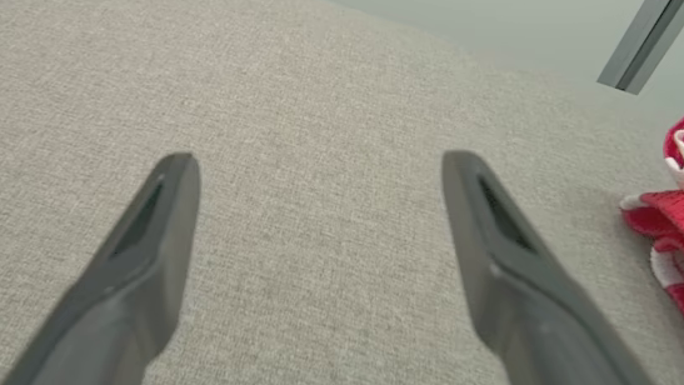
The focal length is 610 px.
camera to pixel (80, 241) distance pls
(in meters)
0.252 m

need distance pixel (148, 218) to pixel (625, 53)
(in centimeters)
84.4 cm

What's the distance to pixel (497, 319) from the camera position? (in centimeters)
8.2 cm

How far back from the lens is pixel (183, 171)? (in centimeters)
9.6 cm

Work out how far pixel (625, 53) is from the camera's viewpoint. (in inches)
31.7 in

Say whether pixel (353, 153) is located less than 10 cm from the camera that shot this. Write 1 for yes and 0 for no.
0

